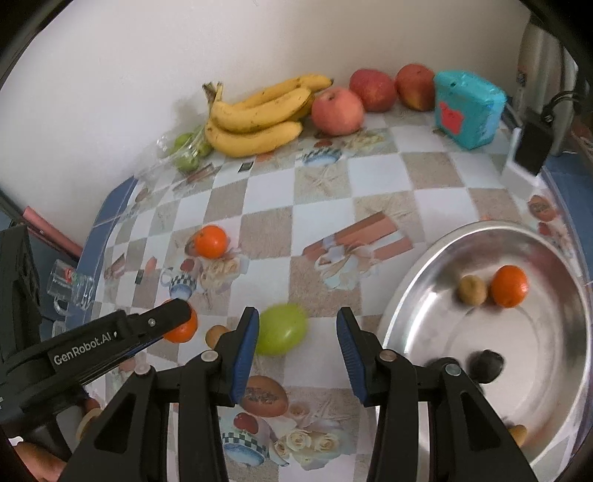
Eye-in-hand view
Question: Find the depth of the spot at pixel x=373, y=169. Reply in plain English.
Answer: 239mm from the camera.

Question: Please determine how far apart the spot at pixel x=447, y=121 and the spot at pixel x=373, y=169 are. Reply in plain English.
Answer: About 133mm.

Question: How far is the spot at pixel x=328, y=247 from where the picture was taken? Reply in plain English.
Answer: Its depth is about 218mm.

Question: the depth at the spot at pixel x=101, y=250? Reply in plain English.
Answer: The depth is 417mm.

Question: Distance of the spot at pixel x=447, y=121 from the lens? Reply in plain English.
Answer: That's 208mm.

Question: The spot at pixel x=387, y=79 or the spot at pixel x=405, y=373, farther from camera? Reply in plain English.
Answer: My answer is the spot at pixel x=387, y=79.

